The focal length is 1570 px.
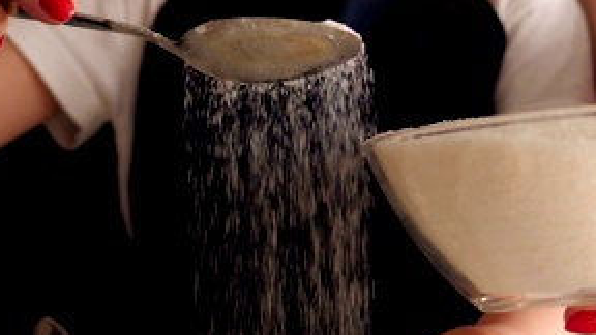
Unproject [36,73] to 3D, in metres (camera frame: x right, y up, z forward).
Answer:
(-0.20, 0.07, 1.18)

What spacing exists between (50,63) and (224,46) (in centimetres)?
29

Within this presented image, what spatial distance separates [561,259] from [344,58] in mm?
266

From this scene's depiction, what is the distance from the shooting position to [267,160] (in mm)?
1037

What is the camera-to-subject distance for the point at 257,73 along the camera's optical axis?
3.13 ft

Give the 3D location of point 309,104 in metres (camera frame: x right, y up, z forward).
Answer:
(0.01, 0.04, 1.02)

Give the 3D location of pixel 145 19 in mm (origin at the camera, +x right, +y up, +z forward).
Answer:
(-119, 116, 1232)

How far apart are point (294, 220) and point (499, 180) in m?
0.34

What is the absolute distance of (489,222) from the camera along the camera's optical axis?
74cm

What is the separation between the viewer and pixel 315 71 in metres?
0.98

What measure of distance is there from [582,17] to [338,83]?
0.91 feet

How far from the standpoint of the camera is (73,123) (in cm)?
121

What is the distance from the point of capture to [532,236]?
2.43 ft

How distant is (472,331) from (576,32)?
364mm

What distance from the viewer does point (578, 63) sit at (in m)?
1.17

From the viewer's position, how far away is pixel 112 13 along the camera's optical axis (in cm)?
122

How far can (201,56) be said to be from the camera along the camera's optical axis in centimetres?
93

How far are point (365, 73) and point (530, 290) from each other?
30 cm
